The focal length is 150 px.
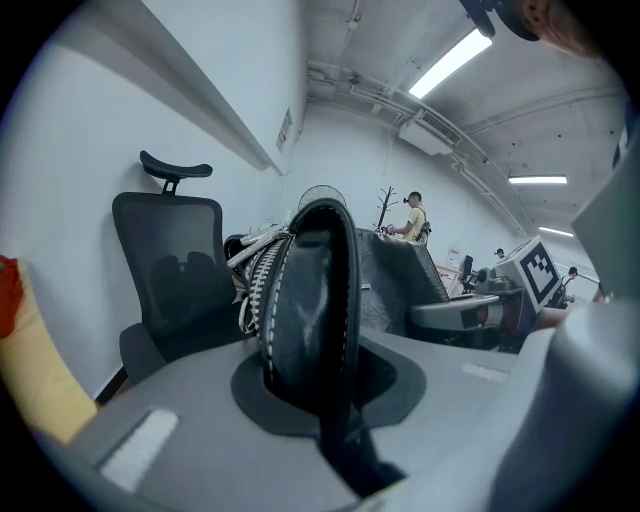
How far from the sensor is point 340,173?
2.436m

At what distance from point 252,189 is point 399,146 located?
2788 mm

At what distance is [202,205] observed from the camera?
63.4cm

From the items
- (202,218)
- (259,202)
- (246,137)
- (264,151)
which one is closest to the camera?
(202,218)

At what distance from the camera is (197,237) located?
0.585 metres

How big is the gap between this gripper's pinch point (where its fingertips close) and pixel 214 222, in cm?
83.8

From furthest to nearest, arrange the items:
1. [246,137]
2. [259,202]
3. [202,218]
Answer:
[259,202] → [246,137] → [202,218]

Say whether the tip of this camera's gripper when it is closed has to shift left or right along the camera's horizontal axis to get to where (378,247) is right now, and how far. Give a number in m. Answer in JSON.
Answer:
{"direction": "right", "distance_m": 0.054}

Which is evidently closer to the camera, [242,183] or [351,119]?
[242,183]

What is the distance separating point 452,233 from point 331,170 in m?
3.151

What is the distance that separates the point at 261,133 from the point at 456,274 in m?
4.180

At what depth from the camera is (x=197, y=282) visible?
21.31 inches

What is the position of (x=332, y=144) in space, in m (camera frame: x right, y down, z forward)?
(0.197, -1.926, 2.296)

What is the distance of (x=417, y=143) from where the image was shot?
2.156m

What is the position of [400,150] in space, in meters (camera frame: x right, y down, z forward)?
(1.540, -2.024, 2.396)

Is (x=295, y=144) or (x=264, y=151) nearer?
(x=264, y=151)

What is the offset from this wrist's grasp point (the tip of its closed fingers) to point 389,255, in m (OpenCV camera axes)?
(0.066, -0.052, 0.045)

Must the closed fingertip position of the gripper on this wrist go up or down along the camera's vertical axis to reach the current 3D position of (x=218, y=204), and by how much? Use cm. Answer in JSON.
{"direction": "up", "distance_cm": 32.4}

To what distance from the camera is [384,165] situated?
246.3cm

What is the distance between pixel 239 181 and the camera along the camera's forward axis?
129.5cm

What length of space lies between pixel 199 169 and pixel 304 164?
2148 mm

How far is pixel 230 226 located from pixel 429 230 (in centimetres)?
251.5

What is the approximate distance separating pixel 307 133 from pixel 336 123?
1.847 feet

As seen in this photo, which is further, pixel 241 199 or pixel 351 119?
pixel 351 119

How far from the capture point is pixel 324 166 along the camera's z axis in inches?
93.78

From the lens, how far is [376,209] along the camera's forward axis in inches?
104.04

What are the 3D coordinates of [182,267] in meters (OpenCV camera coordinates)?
(-0.567, 0.054, 0.488)
